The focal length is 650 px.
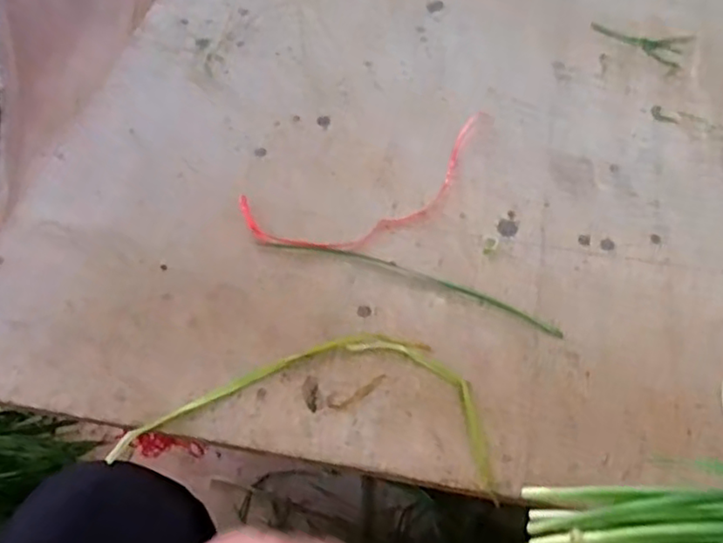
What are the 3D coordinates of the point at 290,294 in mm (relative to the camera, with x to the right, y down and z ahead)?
(-55, 18, 510)

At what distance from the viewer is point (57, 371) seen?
0.485 meters

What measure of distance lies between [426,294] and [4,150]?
93.2 centimetres

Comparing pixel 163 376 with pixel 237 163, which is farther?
pixel 237 163

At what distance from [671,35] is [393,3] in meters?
0.301

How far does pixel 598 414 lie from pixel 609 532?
14.9cm

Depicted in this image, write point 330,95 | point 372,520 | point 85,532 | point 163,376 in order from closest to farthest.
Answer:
point 85,532
point 163,376
point 330,95
point 372,520

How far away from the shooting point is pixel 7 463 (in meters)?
0.754

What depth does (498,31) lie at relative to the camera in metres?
0.688

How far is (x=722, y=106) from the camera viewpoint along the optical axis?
612 mm

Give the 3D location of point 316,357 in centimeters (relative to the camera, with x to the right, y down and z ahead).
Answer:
(-3.3, 6.3, 48.0)

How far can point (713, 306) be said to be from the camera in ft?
1.604

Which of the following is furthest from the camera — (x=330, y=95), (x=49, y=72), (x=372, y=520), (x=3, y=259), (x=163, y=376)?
(x=49, y=72)

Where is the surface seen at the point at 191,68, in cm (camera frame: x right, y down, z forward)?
(-17.2, -20.5, 66.5)

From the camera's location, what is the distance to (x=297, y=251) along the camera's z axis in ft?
1.743

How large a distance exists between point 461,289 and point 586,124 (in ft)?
0.747

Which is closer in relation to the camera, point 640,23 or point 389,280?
point 389,280

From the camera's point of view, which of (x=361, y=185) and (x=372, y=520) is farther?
(x=372, y=520)

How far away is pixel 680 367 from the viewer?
1.521ft

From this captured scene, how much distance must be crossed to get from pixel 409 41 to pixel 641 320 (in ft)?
1.253

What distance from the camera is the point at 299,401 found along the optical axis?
0.461 meters

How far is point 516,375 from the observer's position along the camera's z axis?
46.4 centimetres

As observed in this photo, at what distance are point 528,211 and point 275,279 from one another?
22.1cm
